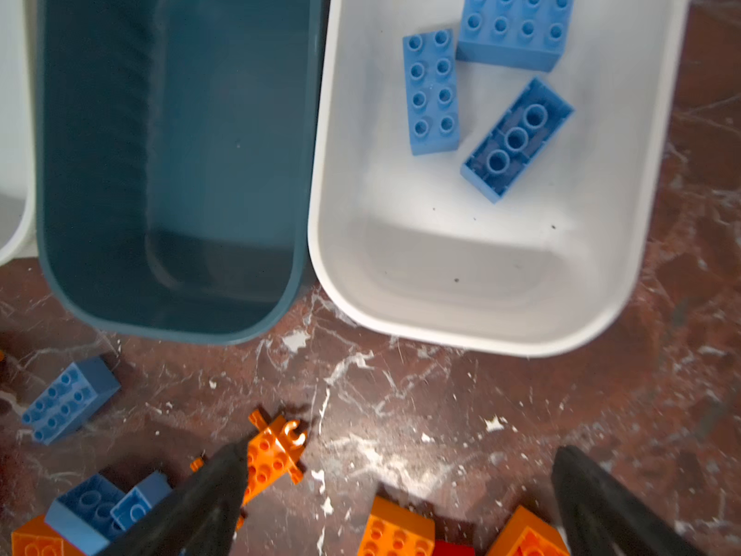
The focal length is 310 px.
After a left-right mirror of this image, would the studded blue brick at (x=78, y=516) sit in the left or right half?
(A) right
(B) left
A
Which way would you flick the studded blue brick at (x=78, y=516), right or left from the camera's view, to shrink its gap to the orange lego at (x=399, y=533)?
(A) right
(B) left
A
